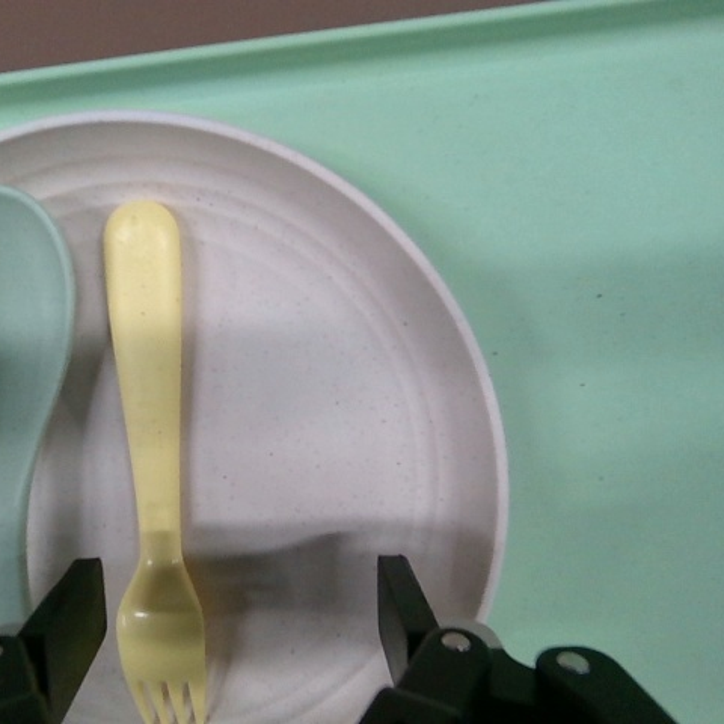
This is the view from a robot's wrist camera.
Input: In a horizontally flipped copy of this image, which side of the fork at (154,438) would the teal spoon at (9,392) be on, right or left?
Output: right
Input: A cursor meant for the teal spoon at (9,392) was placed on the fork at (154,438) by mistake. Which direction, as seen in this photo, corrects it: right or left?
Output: left
